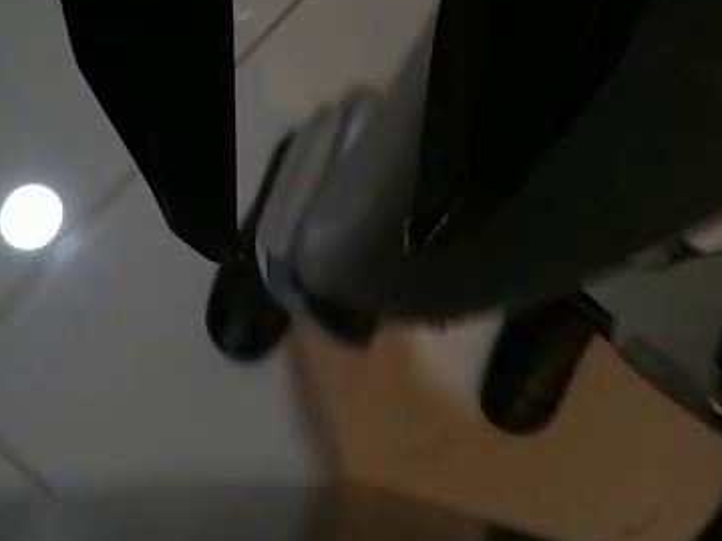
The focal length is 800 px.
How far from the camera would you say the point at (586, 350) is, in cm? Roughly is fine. 68 cm
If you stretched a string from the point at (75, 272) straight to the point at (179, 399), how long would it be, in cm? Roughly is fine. 13 cm
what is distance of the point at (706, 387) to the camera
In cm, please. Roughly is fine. 41 cm
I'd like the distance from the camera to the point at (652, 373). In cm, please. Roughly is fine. 46 cm
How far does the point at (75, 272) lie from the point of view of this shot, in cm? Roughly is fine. 59 cm
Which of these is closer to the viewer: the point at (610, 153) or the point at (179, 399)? the point at (610, 153)
